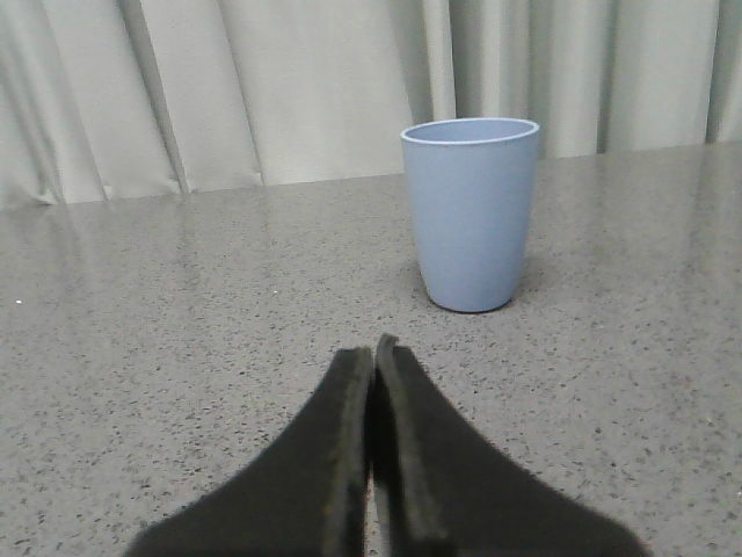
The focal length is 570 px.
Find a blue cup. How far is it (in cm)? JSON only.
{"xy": [470, 167], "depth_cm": 29.8}
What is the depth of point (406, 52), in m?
0.64
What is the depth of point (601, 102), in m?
0.70
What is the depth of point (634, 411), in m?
0.25
